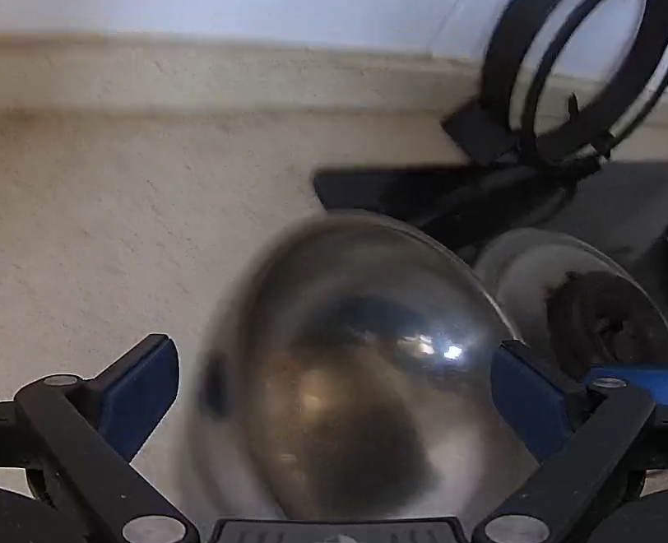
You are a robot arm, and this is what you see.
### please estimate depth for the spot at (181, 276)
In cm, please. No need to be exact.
It's 29cm away.

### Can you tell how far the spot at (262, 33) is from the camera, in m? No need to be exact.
It's about 0.36m away.

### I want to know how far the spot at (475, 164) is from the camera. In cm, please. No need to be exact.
The spot at (475, 164) sits about 45cm away.

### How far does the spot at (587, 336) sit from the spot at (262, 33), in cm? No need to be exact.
Roughly 27cm.

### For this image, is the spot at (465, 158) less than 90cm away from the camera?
Yes.

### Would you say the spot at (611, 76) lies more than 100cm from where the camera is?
No.

